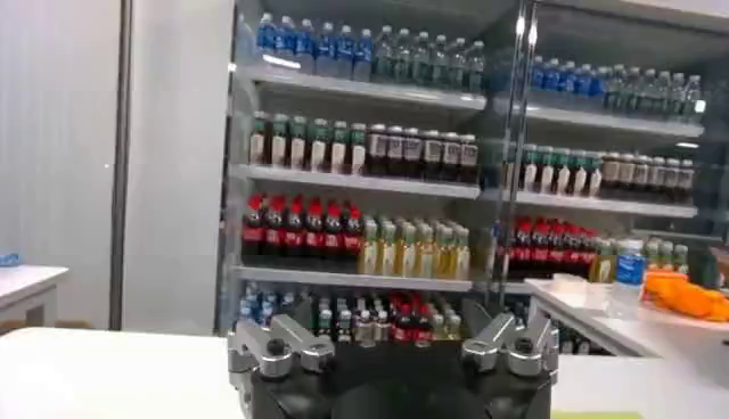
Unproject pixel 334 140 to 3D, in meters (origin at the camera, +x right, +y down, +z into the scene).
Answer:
(-0.102, -0.254, 1.365)

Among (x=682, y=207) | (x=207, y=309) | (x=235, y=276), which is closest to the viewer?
(x=235, y=276)

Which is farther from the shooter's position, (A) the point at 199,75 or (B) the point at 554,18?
(A) the point at 199,75

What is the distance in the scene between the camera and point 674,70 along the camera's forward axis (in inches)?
64.87

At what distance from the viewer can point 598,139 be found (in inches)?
66.06

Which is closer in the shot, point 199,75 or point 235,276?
point 235,276

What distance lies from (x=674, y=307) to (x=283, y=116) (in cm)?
137.3

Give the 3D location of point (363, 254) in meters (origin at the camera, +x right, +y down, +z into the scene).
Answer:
(0.006, 0.161, 1.374)

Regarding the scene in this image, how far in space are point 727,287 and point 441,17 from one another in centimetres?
160.5

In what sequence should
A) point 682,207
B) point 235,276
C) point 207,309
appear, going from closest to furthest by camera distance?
point 235,276 < point 682,207 < point 207,309

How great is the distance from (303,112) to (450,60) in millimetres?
647

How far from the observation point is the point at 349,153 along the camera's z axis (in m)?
1.375

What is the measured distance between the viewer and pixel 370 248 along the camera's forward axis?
1376 millimetres

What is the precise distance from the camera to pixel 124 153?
181.1 centimetres

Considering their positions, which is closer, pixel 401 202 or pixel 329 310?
pixel 329 310

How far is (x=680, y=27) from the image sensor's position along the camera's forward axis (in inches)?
56.94

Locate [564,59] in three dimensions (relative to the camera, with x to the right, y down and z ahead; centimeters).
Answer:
(86.4, -64.4, 159.3)

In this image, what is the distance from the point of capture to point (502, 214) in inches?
51.36

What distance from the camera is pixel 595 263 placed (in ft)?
5.069

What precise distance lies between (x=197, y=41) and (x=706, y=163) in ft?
7.849

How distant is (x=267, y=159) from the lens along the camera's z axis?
135.2 centimetres

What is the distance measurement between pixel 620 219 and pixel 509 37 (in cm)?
116.9

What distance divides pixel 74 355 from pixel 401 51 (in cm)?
128.6
